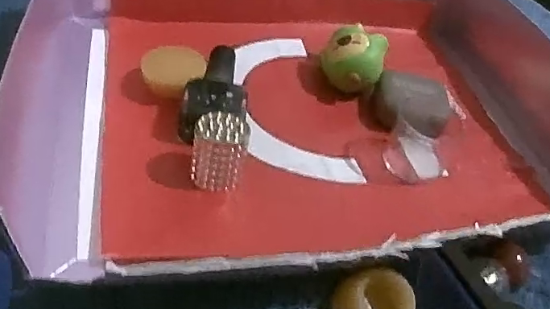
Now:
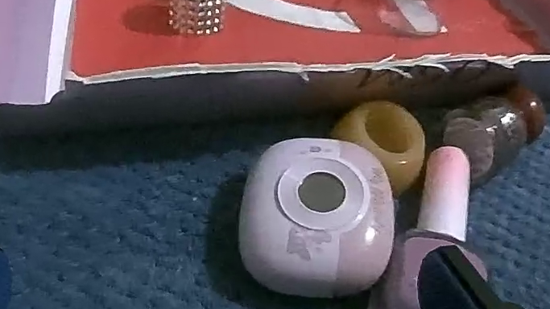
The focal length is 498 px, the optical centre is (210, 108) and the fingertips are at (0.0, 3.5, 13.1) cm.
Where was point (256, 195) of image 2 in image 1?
out of view
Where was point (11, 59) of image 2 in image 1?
[44, 213]
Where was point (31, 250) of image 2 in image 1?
out of view
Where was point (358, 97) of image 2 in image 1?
[360, 268]
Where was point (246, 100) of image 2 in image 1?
[262, 275]
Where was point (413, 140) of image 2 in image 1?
[405, 304]
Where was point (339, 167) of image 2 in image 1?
out of view
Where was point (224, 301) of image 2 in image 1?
out of view
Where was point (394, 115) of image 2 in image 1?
[390, 281]
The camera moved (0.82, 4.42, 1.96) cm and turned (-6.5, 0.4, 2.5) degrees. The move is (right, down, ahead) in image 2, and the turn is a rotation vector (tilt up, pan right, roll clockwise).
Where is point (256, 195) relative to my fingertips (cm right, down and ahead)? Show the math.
Same point in image 1: out of view, so can't triangulate
Estimated depth ≈ 14.3 cm
Right of the camera = (x - centre x) * depth / focal length = (256 - 210) * 14.3 / 498 = 1.3 cm
Down from the camera = (y - centre y) * depth / focal length = (195 - 108) * 14.3 / 498 = 2.5 cm
Offset = (right, down, depth) - fingertips = (1.3, 2.5, 14.3) - (0.0, 3.5, 13.1) = (1.3, -1.0, 1.2) cm
Between the fingers? maybe
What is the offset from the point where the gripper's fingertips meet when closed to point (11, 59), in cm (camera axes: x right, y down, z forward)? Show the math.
Same point in image 1: (44, 213)
Lens distortion: too large to triangulate
Estimated depth ≈ 19.6 cm
Right of the camera ≈ -8.3 cm
Down from the camera ≈ -2.1 cm
Offset = (right, down, depth) - fingertips = (-8.3, -2.1, 19.6) - (0.0, 3.5, 13.1) = (-8.3, -5.6, 6.5) cm
Between the fingers? no
